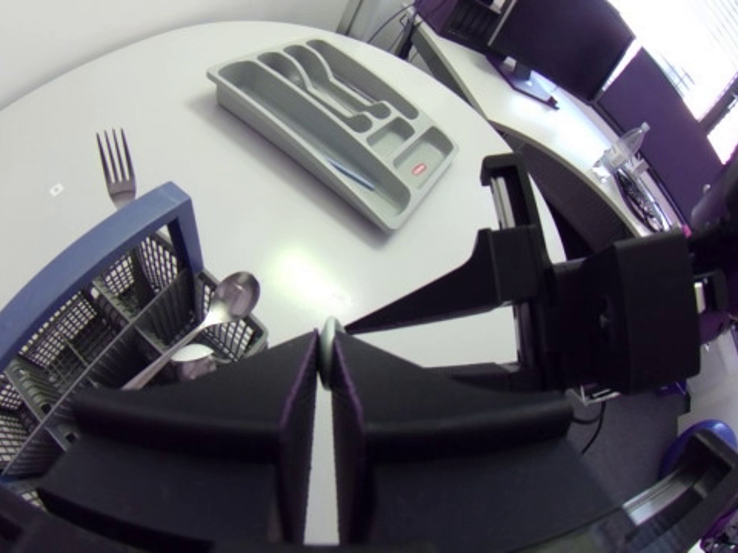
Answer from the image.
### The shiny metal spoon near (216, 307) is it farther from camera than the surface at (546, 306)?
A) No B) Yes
B

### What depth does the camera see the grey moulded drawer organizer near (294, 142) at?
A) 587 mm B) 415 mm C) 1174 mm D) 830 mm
B

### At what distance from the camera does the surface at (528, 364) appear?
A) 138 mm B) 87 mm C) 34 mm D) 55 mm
A

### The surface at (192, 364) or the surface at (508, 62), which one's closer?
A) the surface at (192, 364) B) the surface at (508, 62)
A

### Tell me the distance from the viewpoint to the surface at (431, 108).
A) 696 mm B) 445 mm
A

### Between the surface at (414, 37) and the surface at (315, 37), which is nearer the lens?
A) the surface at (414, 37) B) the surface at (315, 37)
B

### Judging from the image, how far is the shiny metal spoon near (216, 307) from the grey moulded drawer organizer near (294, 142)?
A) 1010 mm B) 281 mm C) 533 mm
B

